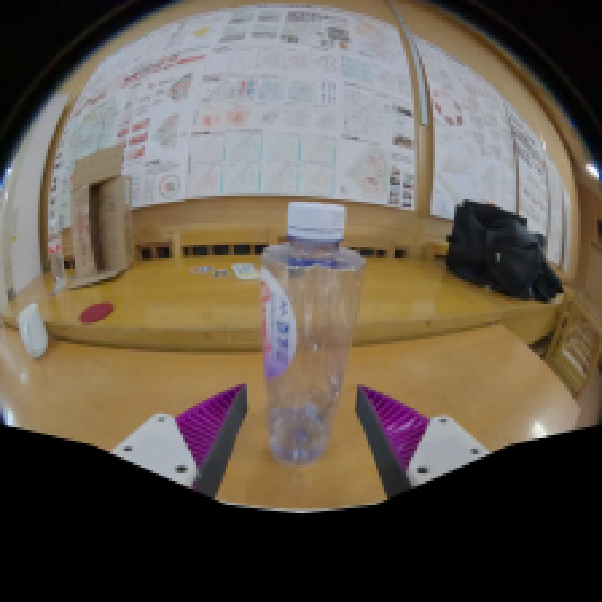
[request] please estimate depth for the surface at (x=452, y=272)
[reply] 719 millimetres
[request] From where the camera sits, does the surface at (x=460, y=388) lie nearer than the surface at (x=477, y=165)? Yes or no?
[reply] yes
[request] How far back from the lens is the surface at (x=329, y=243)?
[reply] 121 millimetres
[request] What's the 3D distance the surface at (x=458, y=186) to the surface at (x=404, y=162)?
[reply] 323 millimetres
